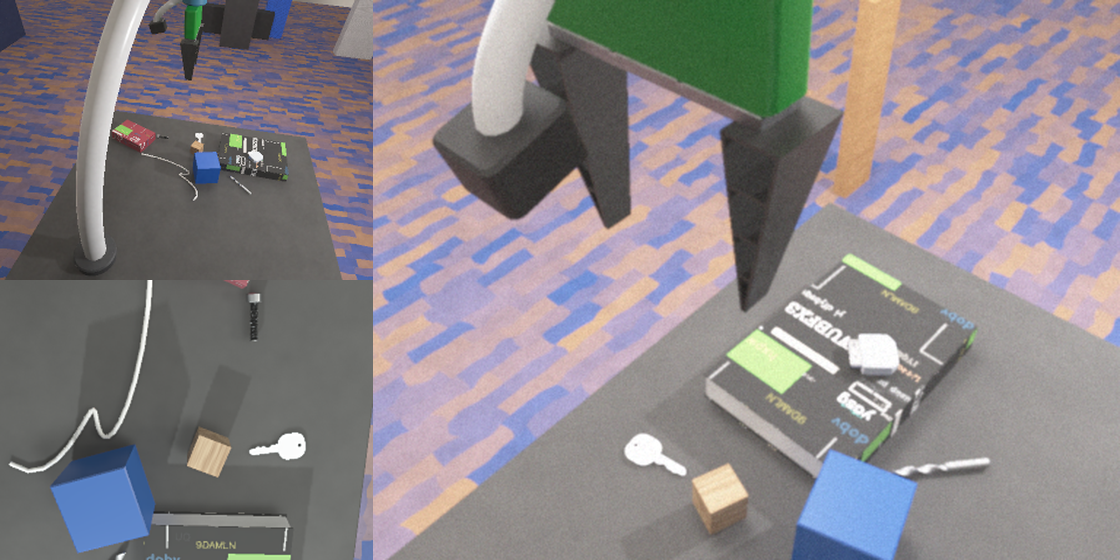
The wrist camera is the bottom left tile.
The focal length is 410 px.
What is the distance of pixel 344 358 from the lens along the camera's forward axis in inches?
14.30

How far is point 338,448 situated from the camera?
0.382m

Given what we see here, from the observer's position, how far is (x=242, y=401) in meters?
0.373

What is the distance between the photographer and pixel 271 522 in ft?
1.262

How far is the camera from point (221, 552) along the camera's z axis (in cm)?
37.8

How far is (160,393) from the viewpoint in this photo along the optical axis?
0.373 meters

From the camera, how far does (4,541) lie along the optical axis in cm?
41.0

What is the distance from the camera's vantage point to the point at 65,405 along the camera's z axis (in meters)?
0.376

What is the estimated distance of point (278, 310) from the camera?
355 mm
